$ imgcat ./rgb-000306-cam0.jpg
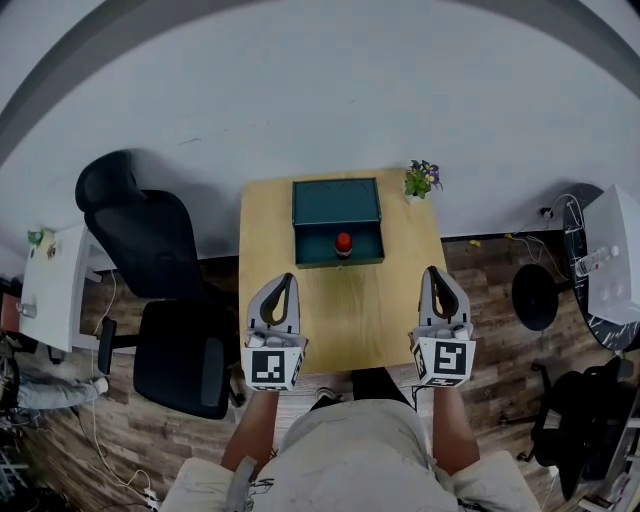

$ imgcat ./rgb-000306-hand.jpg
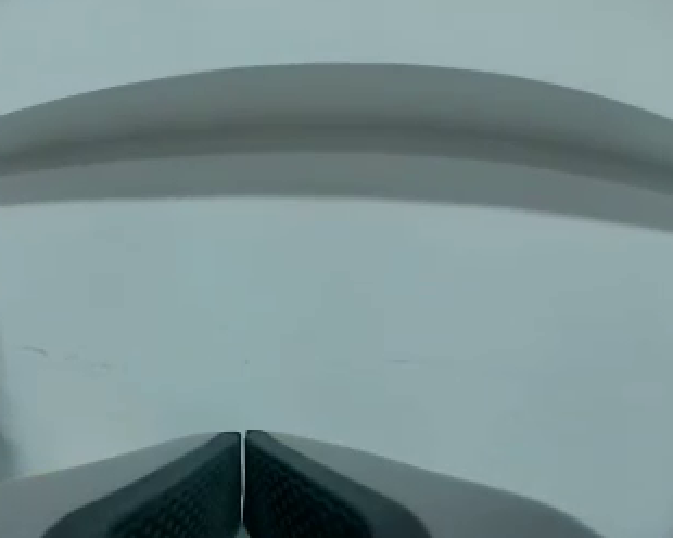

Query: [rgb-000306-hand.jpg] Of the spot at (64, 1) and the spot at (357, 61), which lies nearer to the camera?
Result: That's the spot at (357, 61).
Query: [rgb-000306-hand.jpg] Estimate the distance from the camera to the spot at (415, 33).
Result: About 51.0 centimeters from the camera.
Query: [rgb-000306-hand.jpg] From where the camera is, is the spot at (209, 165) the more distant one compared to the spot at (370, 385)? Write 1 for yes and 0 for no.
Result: 1
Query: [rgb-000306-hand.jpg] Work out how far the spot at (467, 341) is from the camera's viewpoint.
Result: I'd say 54.7 centimeters.
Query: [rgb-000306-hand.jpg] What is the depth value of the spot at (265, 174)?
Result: Somewhere near 60.3 centimeters.
